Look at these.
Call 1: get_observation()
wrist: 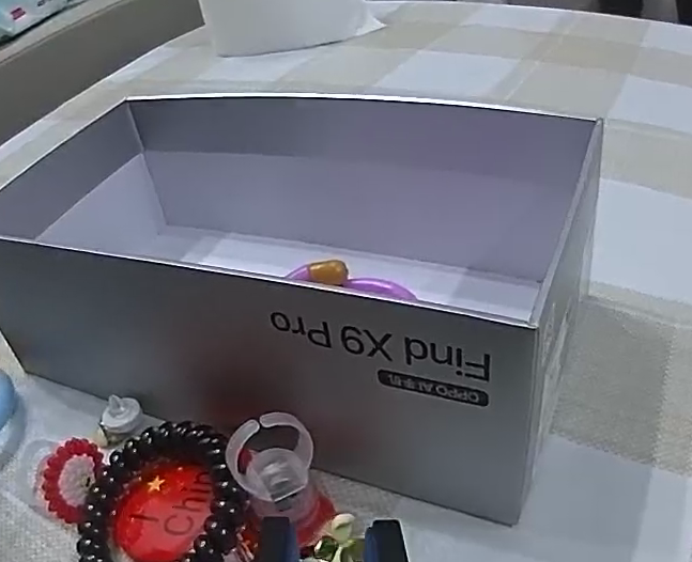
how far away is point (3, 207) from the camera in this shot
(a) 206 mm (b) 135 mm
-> (a)
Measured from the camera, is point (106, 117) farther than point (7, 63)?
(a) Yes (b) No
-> (b)
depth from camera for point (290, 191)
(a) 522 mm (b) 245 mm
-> (b)
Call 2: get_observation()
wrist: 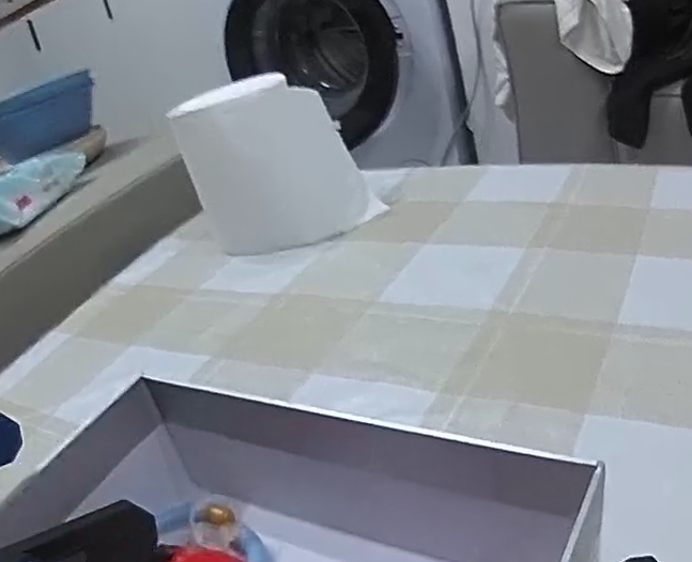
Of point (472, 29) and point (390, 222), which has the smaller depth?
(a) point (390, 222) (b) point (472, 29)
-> (a)
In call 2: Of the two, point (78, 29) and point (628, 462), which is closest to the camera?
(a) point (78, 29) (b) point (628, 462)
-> (b)
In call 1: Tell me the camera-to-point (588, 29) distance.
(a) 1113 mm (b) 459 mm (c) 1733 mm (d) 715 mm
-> (b)
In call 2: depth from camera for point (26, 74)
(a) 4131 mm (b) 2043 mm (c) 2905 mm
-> (b)
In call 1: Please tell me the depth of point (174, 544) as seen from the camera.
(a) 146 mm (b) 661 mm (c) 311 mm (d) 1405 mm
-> (a)
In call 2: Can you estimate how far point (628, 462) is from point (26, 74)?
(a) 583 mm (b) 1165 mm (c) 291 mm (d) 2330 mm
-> (d)
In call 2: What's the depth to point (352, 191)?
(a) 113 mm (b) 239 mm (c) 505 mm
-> (c)
